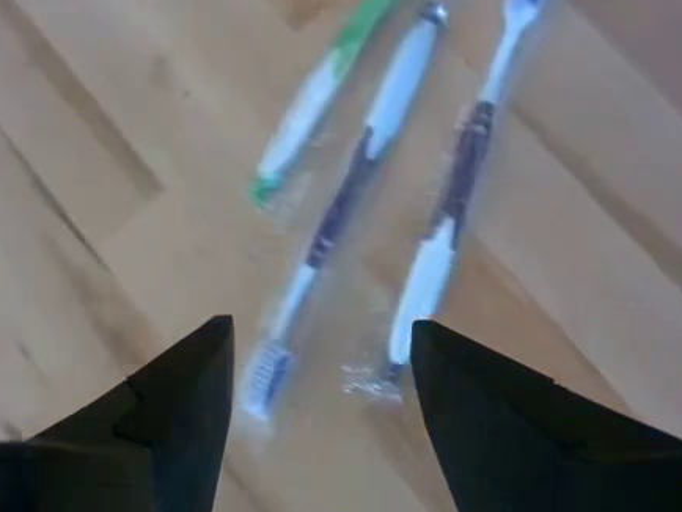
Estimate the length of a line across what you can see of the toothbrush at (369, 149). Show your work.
Real span: about 18.9 cm
Edges: (250, 413), (435, 4)
Span in pixels = sqrt((435 - 250)^2 + (413 - 4)^2) = 449 px
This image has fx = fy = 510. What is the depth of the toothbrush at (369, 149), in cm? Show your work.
Depth = focal length * real span / span in pixels = 510 * 18.9 / 449 = 21.5 cm
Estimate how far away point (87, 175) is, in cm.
23.2
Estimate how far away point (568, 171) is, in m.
0.202
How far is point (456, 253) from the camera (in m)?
0.207
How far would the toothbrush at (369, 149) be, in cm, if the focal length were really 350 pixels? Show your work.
Depth = focal length * real span / span in pixels = 350 * 18.9 / 449 = 14.7 cm
